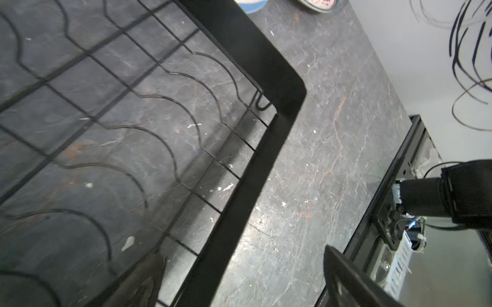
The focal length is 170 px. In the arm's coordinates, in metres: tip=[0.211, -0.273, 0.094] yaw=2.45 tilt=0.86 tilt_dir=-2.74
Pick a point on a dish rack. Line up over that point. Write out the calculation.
Dish rack: pixel (152, 96)
Going straight down, the gripper lands at: (204, 231)
Offset right in the picture ≈ -0.059 m
Offset up in the picture ≈ 0.120 m
Picture right, in the arm's axes = (cos(yaw), sin(yaw)) = (cos(2.45), sin(2.45)) = (-0.770, 0.638)
Picture up, in the arm's axes = (-sin(yaw), cos(yaw)) = (-0.638, -0.770)
Move = offset right × picture right + offset up × picture up = -0.059 × (-0.770, 0.638) + 0.120 × (-0.638, -0.770) = (-0.031, -0.130) m
Goal = tip + move = (0.211, -0.273) + (-0.031, -0.130) = (0.180, -0.403) m
Length of the move = √((-0.031)² + (-0.130)²) = 0.134 m
Lined up already (within 0.02 m)? 0.134 ≥ 0.02, so no
